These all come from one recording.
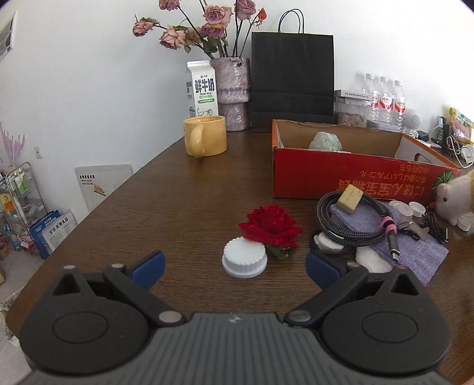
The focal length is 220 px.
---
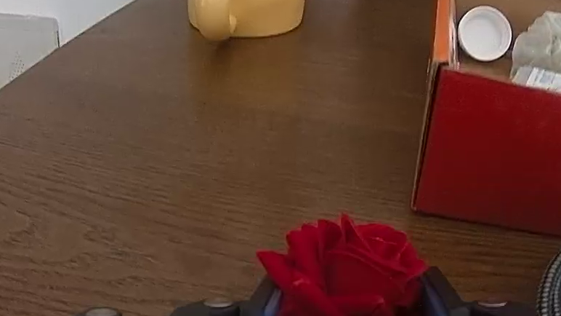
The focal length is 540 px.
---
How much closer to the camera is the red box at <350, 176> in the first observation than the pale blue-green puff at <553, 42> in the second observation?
3.4 inches.
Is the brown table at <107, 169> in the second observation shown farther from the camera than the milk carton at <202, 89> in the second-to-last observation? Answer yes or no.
No.
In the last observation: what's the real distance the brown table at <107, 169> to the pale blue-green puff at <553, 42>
Approx. 11.3 inches.
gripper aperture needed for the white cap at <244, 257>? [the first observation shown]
Approx. 1.6 inches.
